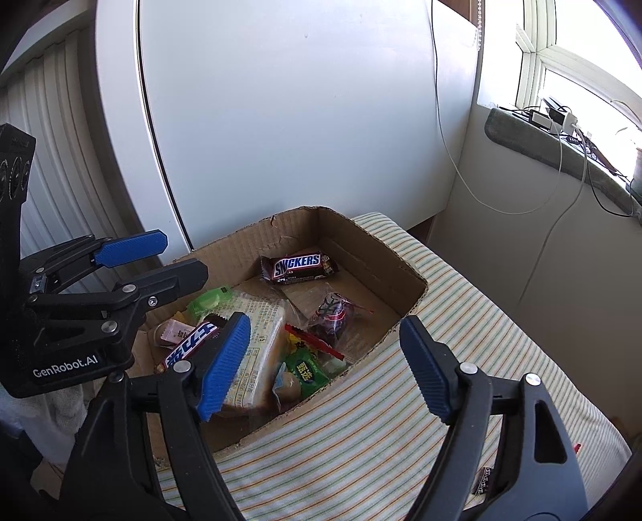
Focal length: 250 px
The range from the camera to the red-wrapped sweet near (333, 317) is 19.1 centimetres.
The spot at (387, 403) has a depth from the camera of 17.6 centimetres.
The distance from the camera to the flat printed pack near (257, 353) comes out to 16.1 centimetres.
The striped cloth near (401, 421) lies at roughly 16.3 centimetres from the camera.
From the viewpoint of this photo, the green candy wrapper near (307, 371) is 17.8 centimetres away.
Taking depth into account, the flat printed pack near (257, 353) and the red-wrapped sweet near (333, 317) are 6.6 centimetres apart.
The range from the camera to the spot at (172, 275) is 11.0 centimetres.
